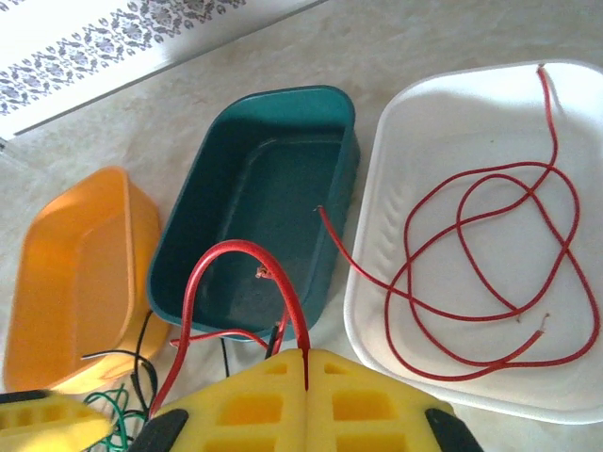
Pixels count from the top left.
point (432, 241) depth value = 30.6 cm
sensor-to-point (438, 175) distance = 33.1 cm
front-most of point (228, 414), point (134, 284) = Point (228, 414)
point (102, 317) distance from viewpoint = 42.1 cm
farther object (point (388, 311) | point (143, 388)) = Point (143, 388)
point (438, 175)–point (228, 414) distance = 30.7 cm
